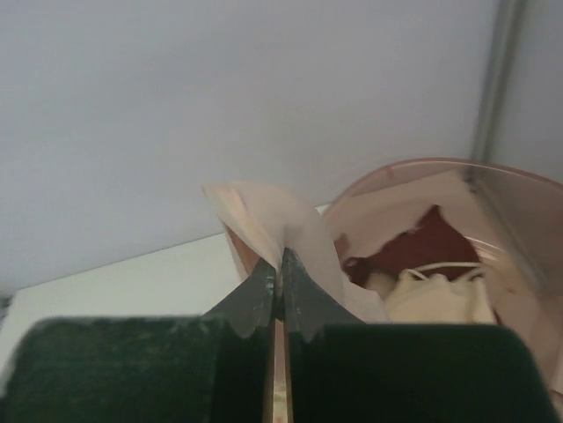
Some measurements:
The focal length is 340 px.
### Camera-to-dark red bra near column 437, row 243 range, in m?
0.582 meters

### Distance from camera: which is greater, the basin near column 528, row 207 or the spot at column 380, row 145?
The spot at column 380, row 145

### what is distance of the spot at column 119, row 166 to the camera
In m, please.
0.609 meters

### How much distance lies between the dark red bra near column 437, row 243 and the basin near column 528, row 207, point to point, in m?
0.142 meters

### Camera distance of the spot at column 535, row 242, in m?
0.524 meters

